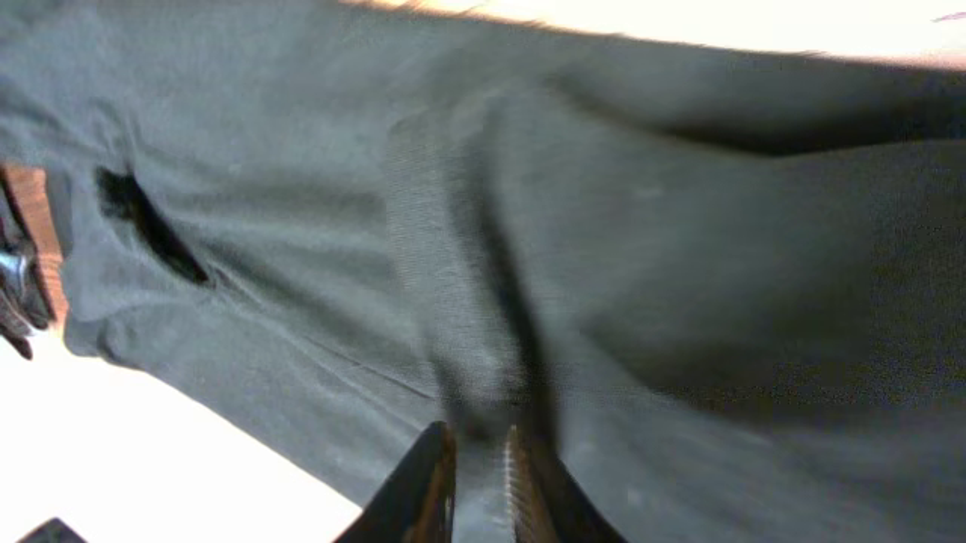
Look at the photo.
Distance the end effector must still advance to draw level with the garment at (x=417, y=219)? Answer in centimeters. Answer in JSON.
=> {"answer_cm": 6.9}
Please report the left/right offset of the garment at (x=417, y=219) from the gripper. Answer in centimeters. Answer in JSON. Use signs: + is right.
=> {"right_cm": -1.9}
